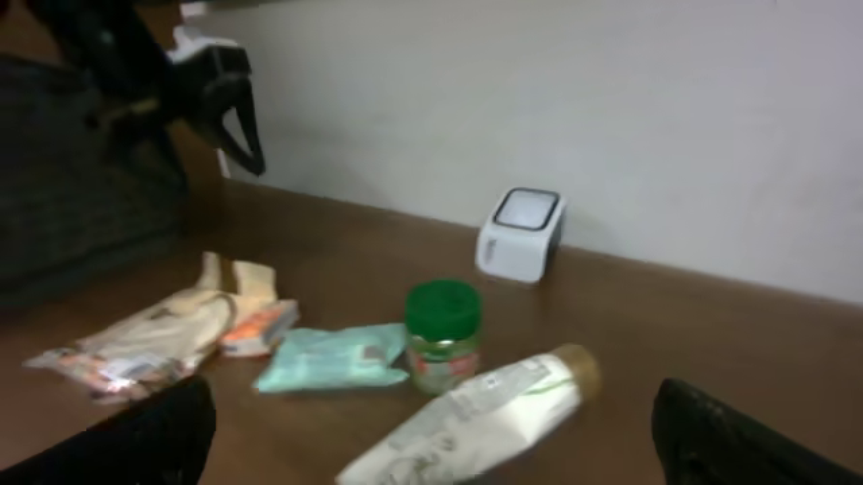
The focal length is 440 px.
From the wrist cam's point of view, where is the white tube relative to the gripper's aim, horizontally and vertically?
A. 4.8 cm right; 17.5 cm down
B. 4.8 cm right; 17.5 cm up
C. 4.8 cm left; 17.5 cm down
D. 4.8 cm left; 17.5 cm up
A. 4.8 cm right; 17.5 cm down
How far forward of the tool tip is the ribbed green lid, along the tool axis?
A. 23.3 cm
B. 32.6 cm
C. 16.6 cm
A. 23.3 cm
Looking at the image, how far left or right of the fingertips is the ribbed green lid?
1.0 cm right
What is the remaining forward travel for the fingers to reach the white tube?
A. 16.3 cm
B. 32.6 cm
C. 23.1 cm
A. 16.3 cm
